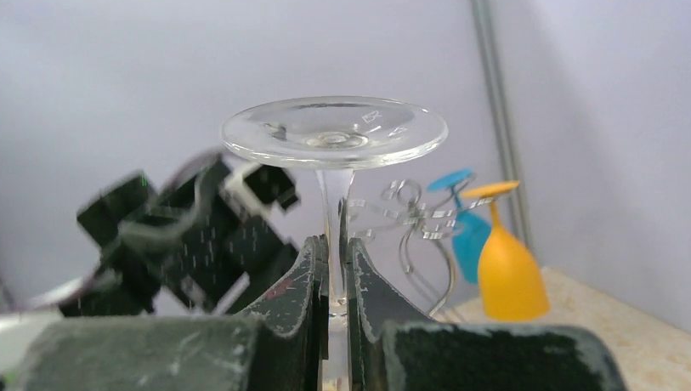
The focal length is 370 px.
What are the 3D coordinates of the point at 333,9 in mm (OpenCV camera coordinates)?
(-22, -350, 690)

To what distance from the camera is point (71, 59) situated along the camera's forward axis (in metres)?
0.602

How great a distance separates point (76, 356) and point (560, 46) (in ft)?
2.525

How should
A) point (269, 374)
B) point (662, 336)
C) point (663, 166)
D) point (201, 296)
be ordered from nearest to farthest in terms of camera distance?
point (269, 374) < point (201, 296) < point (663, 166) < point (662, 336)

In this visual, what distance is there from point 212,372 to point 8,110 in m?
0.791

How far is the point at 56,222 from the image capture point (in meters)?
0.638

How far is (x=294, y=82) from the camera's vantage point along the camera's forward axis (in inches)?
27.41

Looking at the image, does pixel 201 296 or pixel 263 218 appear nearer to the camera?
pixel 201 296

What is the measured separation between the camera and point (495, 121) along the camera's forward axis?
0.812 m

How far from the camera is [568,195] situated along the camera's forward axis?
72.8cm

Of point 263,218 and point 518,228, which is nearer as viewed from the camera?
point 263,218

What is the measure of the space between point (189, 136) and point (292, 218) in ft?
0.811

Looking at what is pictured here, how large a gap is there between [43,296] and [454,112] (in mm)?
865

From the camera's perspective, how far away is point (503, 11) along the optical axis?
28.67 inches

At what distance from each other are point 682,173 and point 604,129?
13.0 centimetres

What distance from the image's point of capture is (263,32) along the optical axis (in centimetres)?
66.7

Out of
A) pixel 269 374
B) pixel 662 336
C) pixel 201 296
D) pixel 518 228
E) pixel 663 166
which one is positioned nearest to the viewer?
pixel 269 374

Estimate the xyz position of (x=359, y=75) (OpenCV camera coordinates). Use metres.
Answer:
(0.028, -0.237, 0.725)

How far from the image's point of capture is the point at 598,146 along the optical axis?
0.627m

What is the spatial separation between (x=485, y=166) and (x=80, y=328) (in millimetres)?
877

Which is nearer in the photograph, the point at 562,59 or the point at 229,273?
the point at 229,273

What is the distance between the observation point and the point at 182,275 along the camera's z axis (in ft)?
0.936

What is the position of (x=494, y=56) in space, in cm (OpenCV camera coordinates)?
(31.4, -29.4, 76.9)
